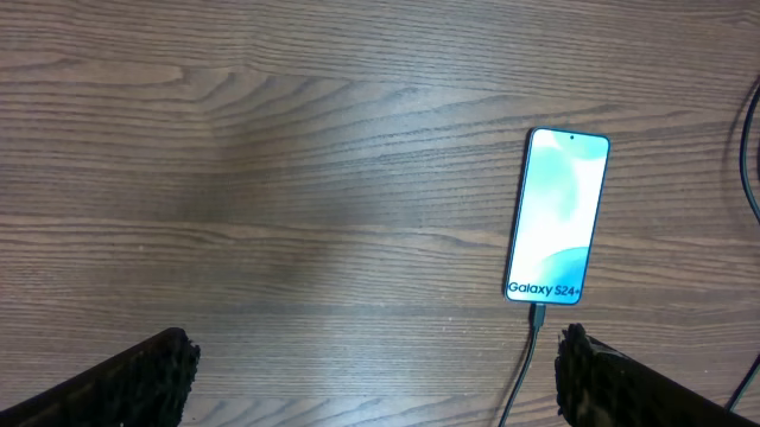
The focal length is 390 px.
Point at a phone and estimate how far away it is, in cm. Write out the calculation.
Location: (568, 154)
Edge pixels: (542, 301), (571, 132)
Apparent span = √((571 - 542)² + (301 - 132)²) = 171 px
Actual span ≈ 15.4 cm
Depth = focal length × actual span / apparent span = 390 × 15.4 / 171 = 35.1 cm
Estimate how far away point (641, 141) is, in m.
0.353
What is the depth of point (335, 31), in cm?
30.8
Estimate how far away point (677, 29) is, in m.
0.341
